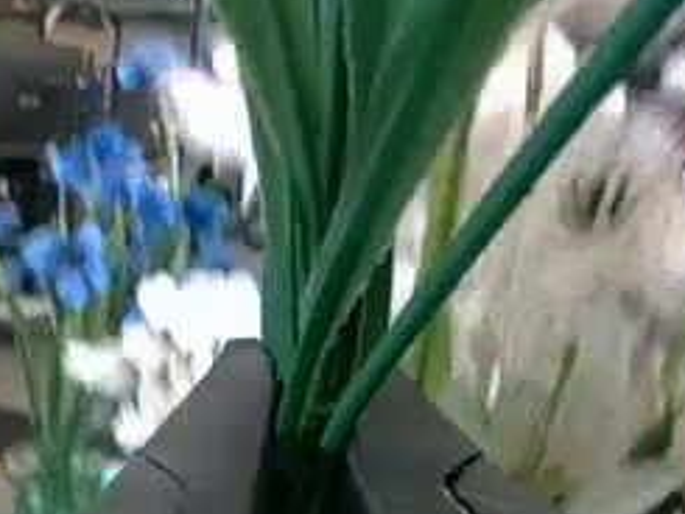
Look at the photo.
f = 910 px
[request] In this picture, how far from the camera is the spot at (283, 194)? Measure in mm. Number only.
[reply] 91
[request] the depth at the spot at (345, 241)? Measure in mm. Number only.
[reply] 88
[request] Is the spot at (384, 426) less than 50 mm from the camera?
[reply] No.
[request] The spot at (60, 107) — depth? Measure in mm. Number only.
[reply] 4121
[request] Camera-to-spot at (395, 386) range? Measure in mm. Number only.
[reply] 92
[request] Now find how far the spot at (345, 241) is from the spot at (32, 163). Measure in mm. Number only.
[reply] 4330
